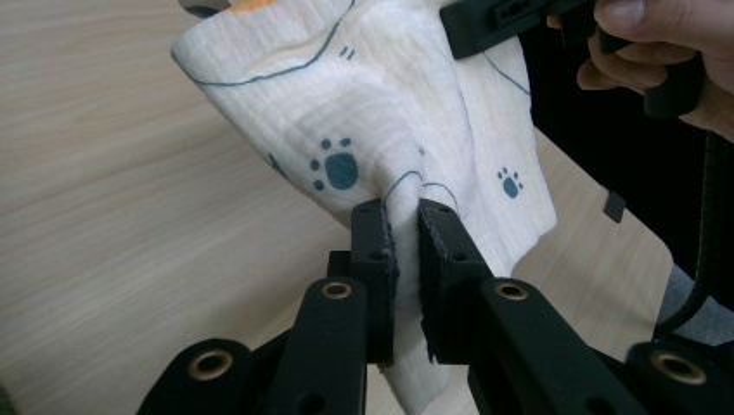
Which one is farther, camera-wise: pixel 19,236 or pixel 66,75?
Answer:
Pixel 66,75
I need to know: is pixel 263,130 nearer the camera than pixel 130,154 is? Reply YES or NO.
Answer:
YES
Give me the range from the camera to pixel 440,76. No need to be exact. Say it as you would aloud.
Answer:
Twelve centimetres
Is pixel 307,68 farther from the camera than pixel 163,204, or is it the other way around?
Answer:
Pixel 163,204
